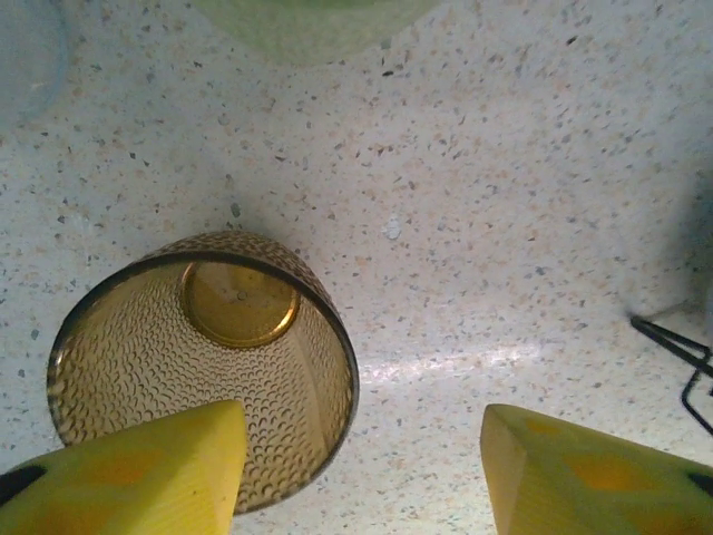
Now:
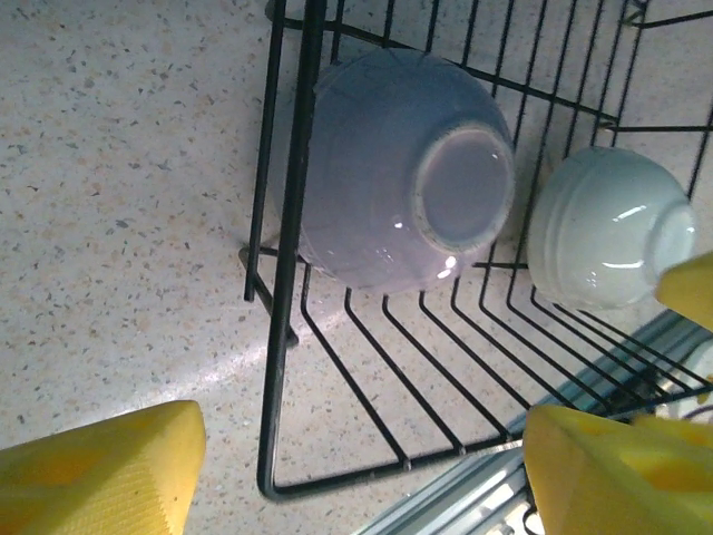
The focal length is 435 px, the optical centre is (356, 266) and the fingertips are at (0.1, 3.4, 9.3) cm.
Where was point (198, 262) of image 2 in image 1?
[585, 321]
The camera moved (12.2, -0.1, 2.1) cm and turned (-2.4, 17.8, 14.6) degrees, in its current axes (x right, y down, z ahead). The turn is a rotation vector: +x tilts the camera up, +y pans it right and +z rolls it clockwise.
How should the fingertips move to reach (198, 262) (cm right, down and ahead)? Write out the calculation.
Match in image 1: (585, 321)
Lens distortion: small
Corrected for the turn = (585, 321) rotated by (2.4, -17.8, -14.6) degrees = (437, 261)
Parallax in x = 437 - 198 = 239 px
Pixels from centre = 437 - 356 = 81 px
Depth = (focal length * move right - pixels from centre * move ahead) / parallax = (435 * 12.2 - 81 * 2.1) / 239 = (5307 - 170.1) / 239 = 5136.9 / 239 = 21.5 cm
Right of the camera = (x - centre x) * depth / focal length = (198 - 356) * 21.5 / 435 = -7.8 cm
Down from the camera = (y - centre y) * depth / focal length = (262 - 266) * 21.5 / 435 = -0.2 cm
Offset = (right, down, depth) - fingertips = (-7.8, -0.2, 21.5) - (0.1, 3.4, 9.3) = (-7.9, -3.6, 12.2) cm
If I closed now, would that point be between the fingertips? no
